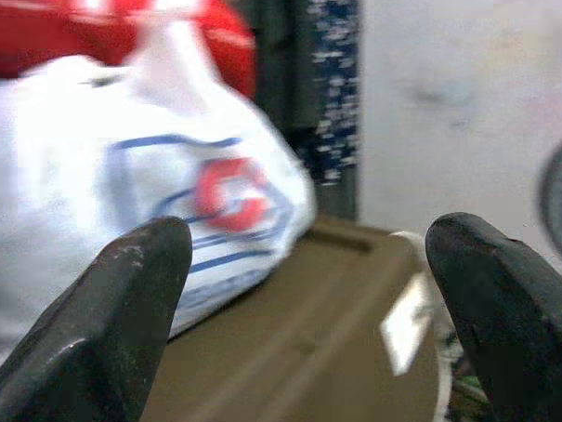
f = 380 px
**Question:** How far into the scene is the point at (x=267, y=343), counting from the camera?
[a] 27.1 centimeters [b] 46.5 centimeters
**Answer:** [a] 27.1 centimeters

**Question:** please estimate depth for the point at (x=176, y=153)
[a] 26.6 centimeters [b] 13.7 centimeters [c] 100.7 centimeters [d] 51.8 centimeters
**Answer:** [a] 26.6 centimeters

**Question:** The point at (x=132, y=375) is less than 9.3 centimeters from camera, true?
[a] No [b] Yes
**Answer:** [b] Yes

**Question:** Tell me the distance from the camera to the point at (x=542, y=361).
[a] 0.9 centimeters [b] 5.9 centimeters [c] 3.1 centimeters [d] 1.7 centimeters
**Answer:** [b] 5.9 centimeters

**Question:** Report the depth value at the point at (x=69, y=243).
[a] 23.0 centimeters [b] 3.2 centimeters [c] 11.9 centimeters [d] 6.1 centimeters
**Answer:** [a] 23.0 centimeters

**Question:** Which has the larger depth value, the point at (x=315, y=29) or the point at (x=6, y=188)?
[a] the point at (x=6, y=188) [b] the point at (x=315, y=29)
**Answer:** [b] the point at (x=315, y=29)

**Question:** Now find how far the point at (x=69, y=243) is from the point at (x=6, y=188).
[a] 2.5 centimeters [b] 10.3 centimeters [c] 5.1 centimeters
**Answer:** [c] 5.1 centimeters

**Question:** What's the as-the-crow-flies distance from the point at (x=315, y=29) to the point at (x=132, y=375)?
[a] 32.0 centimeters [b] 68.1 centimeters [c] 46.7 centimeters [d] 99.4 centimeters
**Answer:** [d] 99.4 centimeters

